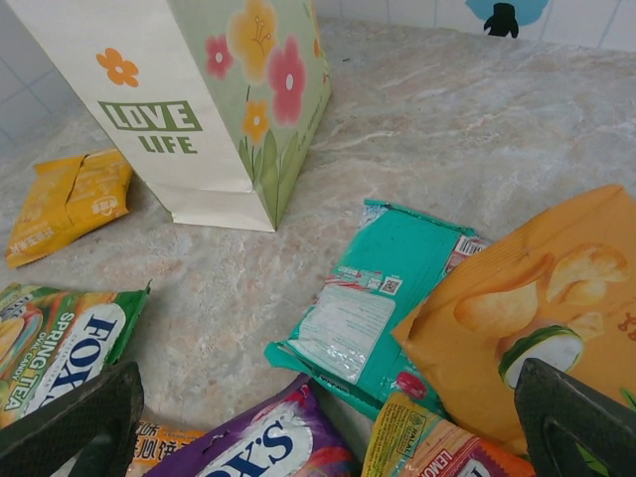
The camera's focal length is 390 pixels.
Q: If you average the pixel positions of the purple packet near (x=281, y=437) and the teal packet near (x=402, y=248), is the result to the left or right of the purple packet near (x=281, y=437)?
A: right
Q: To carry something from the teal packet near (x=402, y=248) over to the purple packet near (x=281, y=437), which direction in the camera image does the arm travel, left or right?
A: left
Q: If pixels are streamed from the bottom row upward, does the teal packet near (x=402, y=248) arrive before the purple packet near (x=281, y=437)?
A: no
